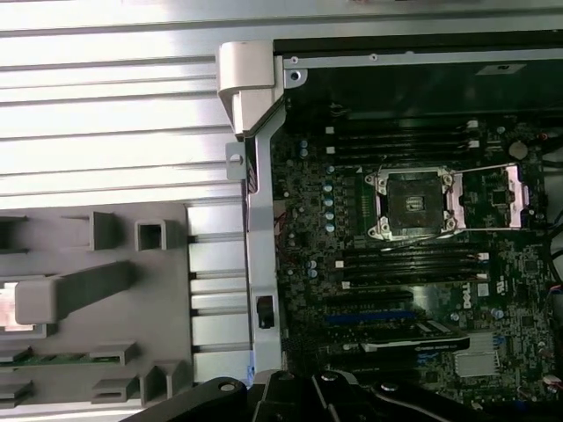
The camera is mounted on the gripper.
Q: Is the green memory stick at [53, 359] more distant from the camera than 700 mm? Write 1 for yes and 0 for no.
A: 0
Q: Work out how far point [544, 320] is from the camera's viewpoint.
A: Approx. 365 mm
Q: what's the real distance point [185, 299] to the green memory stick at [53, 359]
A: Approx. 145 mm
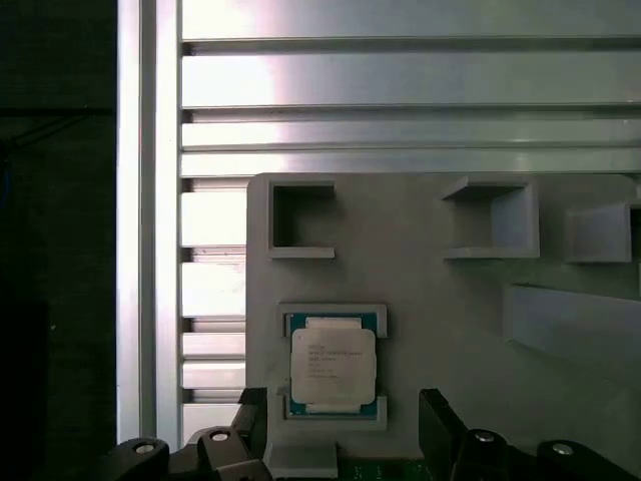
Q: Is the cpu at [333, 366] more distant from the camera than 400 mm? Write 1 for yes and 0 for no.
A: 0
Q: Work out how far point [40, 258] is from the camera's viewpoint.
A: Approx. 1068 mm
Q: what's the real distance the cpu at [333, 366] to point [283, 200]
A: Approx. 89 mm
